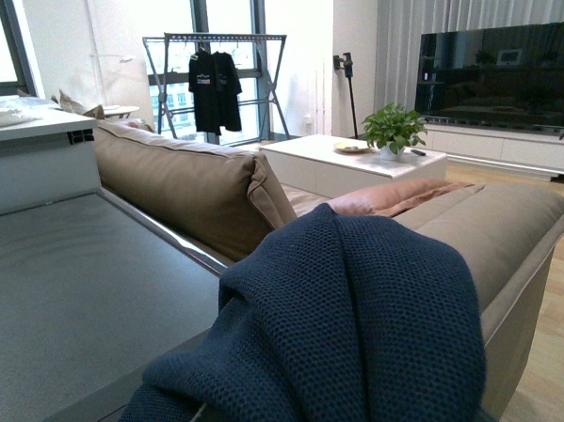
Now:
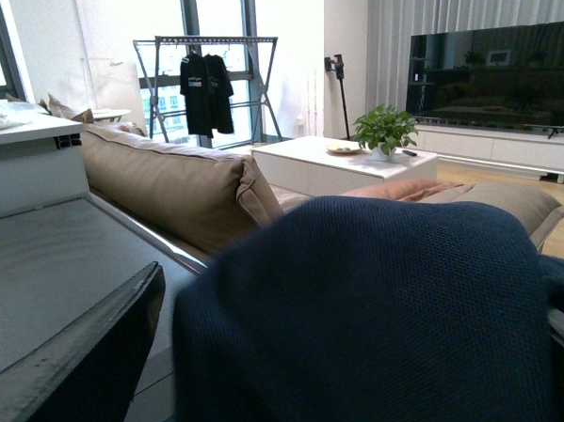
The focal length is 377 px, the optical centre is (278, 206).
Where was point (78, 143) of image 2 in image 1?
[91, 138]
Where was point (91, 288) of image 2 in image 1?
[106, 282]
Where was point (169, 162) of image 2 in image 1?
[180, 158]
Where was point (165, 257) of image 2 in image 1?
[178, 253]
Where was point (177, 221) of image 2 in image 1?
[187, 217]
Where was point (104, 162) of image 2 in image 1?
[115, 157]
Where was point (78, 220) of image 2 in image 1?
[91, 215]
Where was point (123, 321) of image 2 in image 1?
on the gripper
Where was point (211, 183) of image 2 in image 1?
[222, 180]
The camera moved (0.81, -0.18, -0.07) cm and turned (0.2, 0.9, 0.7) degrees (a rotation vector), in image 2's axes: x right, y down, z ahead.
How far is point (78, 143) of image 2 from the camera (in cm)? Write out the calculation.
In image 1: (91, 138)
Lens distortion: small
Corrected for the turn = (91, 138) rotated by (-0.2, -0.9, -0.7) degrees = (83, 141)
Shift in x = 83 - 78 = 5 px, too small to triangulate
Depth ~ 63.6 cm
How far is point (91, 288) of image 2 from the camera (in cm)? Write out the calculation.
In image 1: (106, 282)
Lens distortion: small
Corrected for the turn = (106, 282) rotated by (-0.2, -0.9, -0.7) degrees = (100, 286)
Shift in x = 100 - 91 = 9 px, too small to triangulate
Depth ~ 35.9 cm
